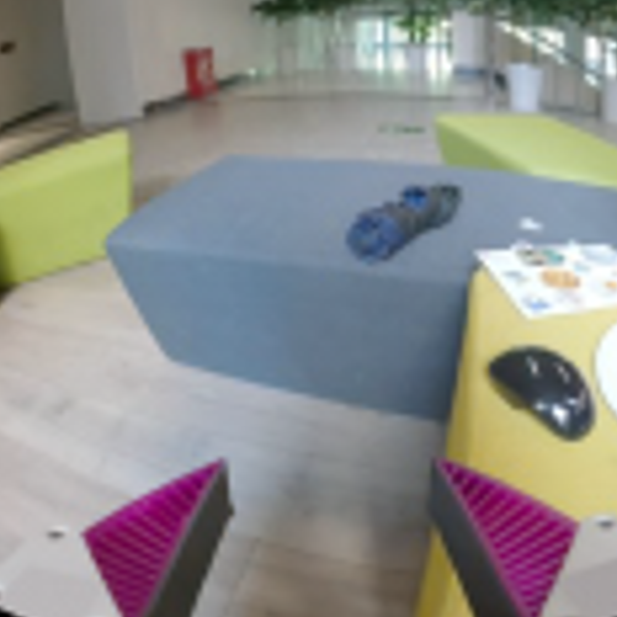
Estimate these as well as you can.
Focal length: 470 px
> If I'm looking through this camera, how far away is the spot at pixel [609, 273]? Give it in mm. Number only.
478
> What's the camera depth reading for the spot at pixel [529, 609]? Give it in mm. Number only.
68
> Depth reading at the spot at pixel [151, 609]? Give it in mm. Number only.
76
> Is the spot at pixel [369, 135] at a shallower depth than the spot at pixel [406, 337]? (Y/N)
N
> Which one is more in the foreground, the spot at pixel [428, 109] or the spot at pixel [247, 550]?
spot at pixel [247, 550]
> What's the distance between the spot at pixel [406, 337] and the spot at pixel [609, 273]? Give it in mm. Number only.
325
